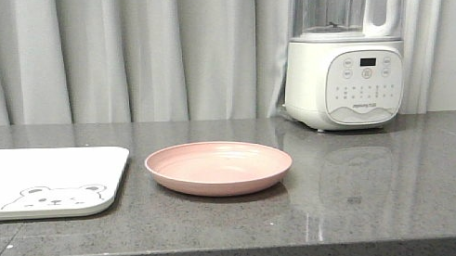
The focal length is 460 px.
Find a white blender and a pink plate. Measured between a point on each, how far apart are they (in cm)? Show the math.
White blender: pixel (345, 71), depth ≈ 81.7 cm
Pink plate: pixel (216, 168), depth ≈ 66.7 cm
Difference across the image ≈ 28.9 cm
Depth difference = 81.7 − 66.7 = 15.0 cm
Straight-line distance = √(difference across the image² + depth difference²) = √(28.9² + 15.0²) = 32.6 cm
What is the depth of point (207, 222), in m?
0.498
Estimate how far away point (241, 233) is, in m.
0.470
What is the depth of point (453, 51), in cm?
104.5
